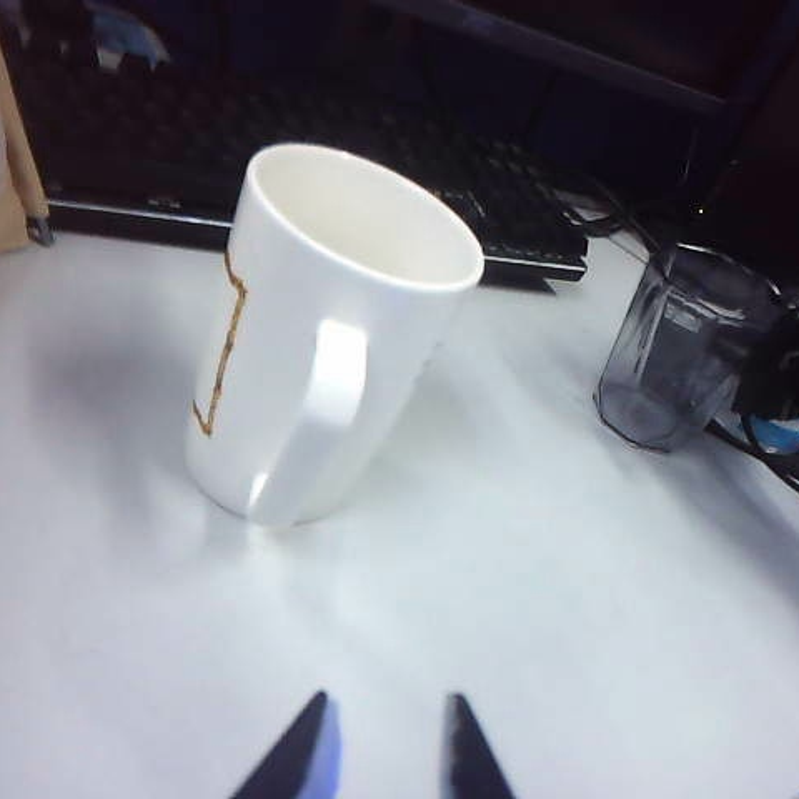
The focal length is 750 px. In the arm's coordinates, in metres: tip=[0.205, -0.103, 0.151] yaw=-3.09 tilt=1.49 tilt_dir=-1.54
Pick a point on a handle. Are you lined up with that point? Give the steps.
Handle: pixel (337, 375)
Where the gripper would land if it went straight down: below the image
Error right in the image ≈ -0.016 m
Error up in the image ≈ 0.129 m
Image right, in the arm's axes = (cos(yaw), sin(yaw)) = (cos(-3.09), sin(-3.09)) = (-0.999, -0.052)
Image up, in the arm's axes = (-sin(yaw), cos(yaw)) = (0.052, -0.999)
Move = error right × image right + error up × image up = -0.016 × (-0.999, -0.052) + 0.129 × (0.052, -0.999) = (0.023, -0.128) m
Goal = tip + move = (0.205, -0.103) + (0.023, -0.128) = (0.228, -0.231) m
Distance to move = √(0.023² + (-0.128)²) = 0.130 m
Lined up (within 0.02 m)? 0.130 ≥ 0.02, so no
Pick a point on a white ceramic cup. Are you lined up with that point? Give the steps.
White ceramic cup: pixel (352, 267)
Where the gripper would land if it went straight down: below the image
Error right in the image ≈ -0.022 m
Error up in the image ≈ 0.145 m
Image right, in the arm's axes = (cos(yaw), sin(yaw)) = (cos(-3.09), sin(-3.09)) = (-0.999, -0.052)
Image up, in the arm's axes = (-sin(yaw), cos(yaw)) = (0.052, -0.999)
Move = error right × image right + error up × image up = -0.022 × (-0.999, -0.052) + 0.145 × (0.052, -0.999) = (0.030, -0.144) m
Goal = tip + move = (0.205, -0.103) + (0.030, -0.144) = (0.235, -0.247) m
Distance to move = √(0.030² + (-0.144)²) = 0.147 m
Lined up (within 0.02 m)? 0.147 ≥ 0.02, so no
